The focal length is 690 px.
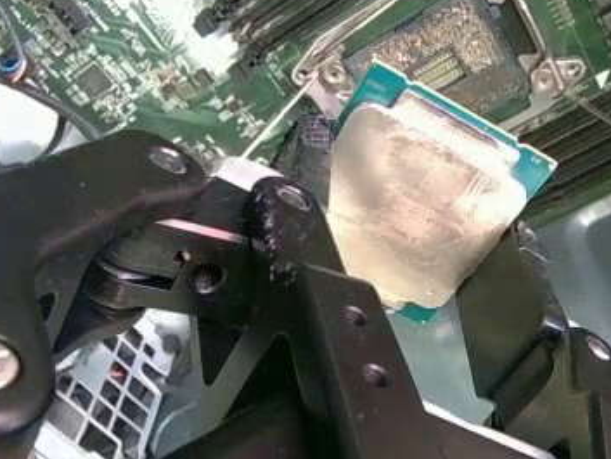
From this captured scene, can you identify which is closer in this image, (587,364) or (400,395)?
(400,395)

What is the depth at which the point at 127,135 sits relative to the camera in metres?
0.107

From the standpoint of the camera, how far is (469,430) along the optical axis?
8.7cm

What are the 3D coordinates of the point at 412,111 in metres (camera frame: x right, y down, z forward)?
(0.021, -0.023, 0.134)

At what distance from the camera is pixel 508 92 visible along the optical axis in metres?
0.274

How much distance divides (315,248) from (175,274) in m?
0.022

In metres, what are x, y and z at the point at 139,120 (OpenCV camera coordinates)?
(-0.070, -0.046, 0.300)

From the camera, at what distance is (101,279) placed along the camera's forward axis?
0.332 feet

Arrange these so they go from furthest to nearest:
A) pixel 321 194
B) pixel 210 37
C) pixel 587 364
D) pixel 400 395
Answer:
pixel 210 37
pixel 321 194
pixel 587 364
pixel 400 395

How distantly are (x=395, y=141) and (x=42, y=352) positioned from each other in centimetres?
8.7

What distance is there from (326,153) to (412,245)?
2.9 cm

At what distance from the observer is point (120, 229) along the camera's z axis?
0.093 meters

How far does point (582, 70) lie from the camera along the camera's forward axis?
0.268 metres

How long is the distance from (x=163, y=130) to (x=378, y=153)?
18.2cm

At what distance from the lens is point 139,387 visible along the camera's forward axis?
14.00 inches

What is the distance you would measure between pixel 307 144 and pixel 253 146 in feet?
0.541

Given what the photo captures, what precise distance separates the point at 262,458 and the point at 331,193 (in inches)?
3.19

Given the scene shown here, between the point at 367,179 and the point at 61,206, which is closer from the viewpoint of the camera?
the point at 61,206

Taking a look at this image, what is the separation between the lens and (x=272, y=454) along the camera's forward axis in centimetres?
7.1

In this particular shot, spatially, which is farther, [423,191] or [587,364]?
[423,191]

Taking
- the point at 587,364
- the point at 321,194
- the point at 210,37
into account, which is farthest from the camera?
the point at 210,37

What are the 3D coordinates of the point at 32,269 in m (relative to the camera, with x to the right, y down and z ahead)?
(-0.029, 0.004, 0.076)

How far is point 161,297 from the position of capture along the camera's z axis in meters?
0.105
